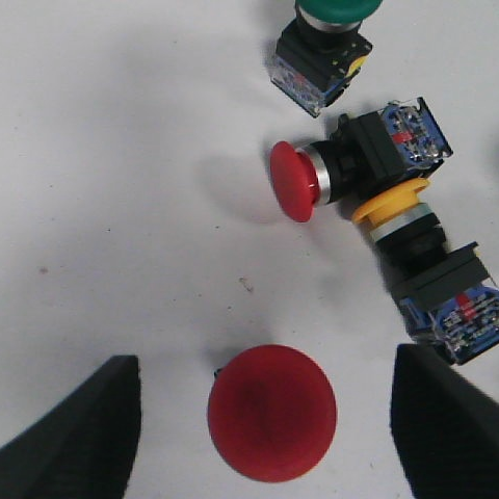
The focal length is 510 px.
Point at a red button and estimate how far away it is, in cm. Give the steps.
Position in the image: (272, 405)
Edges: (208, 413), (336, 413)
Span in the image = 336 − 208 = 128 px
Actual span ≈ 3.6 cm
Depth = focal length × actual span ÷ span in the image = 510 × 3.6 ÷ 128 = 14.3 cm
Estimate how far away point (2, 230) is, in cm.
22.1
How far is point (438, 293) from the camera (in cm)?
19.7
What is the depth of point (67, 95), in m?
0.241
